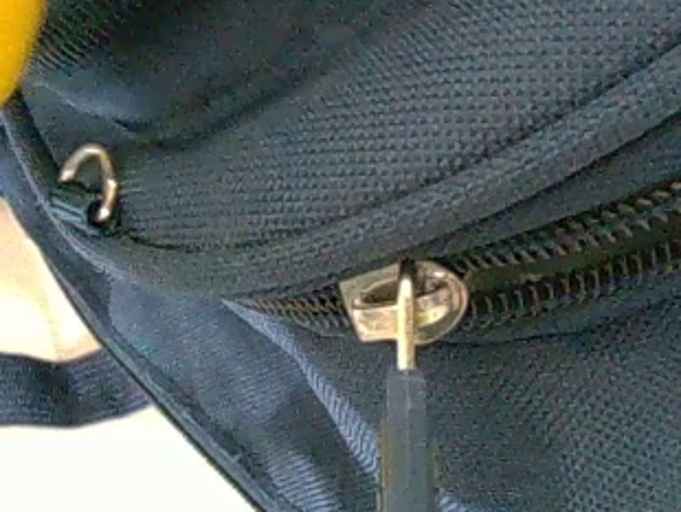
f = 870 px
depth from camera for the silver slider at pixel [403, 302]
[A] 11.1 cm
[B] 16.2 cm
[A] 11.1 cm

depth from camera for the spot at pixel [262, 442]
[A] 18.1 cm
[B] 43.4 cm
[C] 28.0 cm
[A] 18.1 cm

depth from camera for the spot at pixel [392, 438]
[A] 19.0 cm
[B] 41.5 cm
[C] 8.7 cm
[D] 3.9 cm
[C] 8.7 cm

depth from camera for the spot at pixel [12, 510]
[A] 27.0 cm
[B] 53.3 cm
[A] 27.0 cm

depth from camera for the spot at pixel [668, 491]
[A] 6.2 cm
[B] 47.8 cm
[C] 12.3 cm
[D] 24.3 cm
[C] 12.3 cm

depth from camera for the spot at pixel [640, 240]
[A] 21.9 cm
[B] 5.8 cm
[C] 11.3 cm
[C] 11.3 cm

